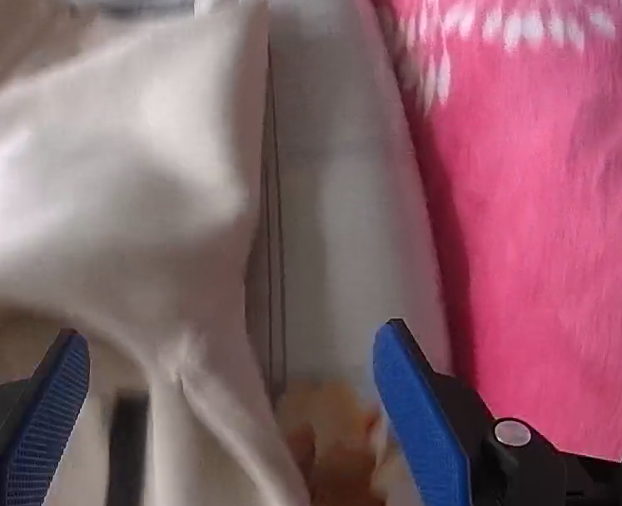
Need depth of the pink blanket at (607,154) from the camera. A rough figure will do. 184 millimetres.
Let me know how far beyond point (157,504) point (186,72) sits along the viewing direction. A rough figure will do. 63 millimetres.
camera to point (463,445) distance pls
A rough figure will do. 79 millimetres.
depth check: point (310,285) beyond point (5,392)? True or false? True.
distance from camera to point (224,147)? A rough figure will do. 209 millimetres.
